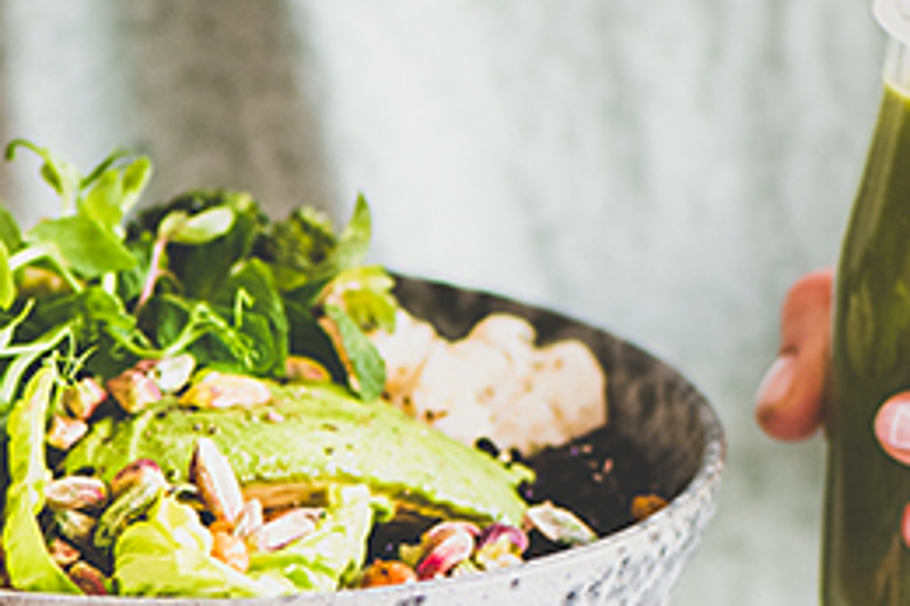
* **physical length of the avocado slice at (x=316, y=450):** 3.3 in.
* **depth at the avocado slice at (x=316, y=450):** 21.0 in.
